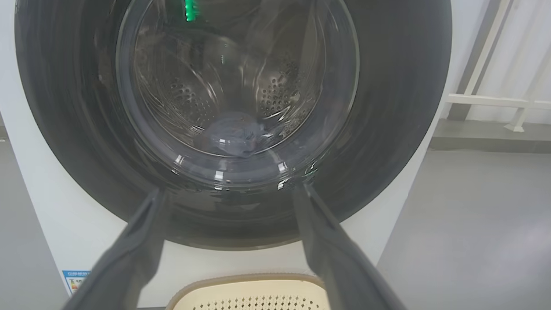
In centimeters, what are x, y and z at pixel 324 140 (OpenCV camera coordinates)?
(6.8, -2.0, 40.5)

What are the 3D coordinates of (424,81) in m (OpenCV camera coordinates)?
(0.176, -0.087, 0.356)

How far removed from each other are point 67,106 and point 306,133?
30.7 centimetres

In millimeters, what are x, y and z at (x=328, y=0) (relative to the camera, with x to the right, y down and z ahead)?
(58, -171, 321)

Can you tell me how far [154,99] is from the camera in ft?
1.161

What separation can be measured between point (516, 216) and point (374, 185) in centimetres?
95.4

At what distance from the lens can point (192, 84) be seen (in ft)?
1.165

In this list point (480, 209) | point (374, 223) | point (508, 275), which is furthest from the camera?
point (480, 209)

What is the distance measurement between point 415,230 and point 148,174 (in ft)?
2.690

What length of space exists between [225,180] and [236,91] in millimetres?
130

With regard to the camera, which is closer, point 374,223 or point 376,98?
point 376,98

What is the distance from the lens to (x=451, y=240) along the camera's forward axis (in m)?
0.877

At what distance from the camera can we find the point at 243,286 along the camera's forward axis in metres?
0.491

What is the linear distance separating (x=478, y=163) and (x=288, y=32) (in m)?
1.411

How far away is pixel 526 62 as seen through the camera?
1.498 meters

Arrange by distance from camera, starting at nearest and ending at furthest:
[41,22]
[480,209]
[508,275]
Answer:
[41,22] < [508,275] < [480,209]

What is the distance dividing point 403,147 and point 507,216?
3.029ft

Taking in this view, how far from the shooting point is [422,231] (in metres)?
0.897

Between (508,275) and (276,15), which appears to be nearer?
(276,15)

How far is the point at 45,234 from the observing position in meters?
0.401

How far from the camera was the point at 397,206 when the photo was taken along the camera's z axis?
1.665 feet

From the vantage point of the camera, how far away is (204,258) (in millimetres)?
480

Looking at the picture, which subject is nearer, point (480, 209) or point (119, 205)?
point (119, 205)
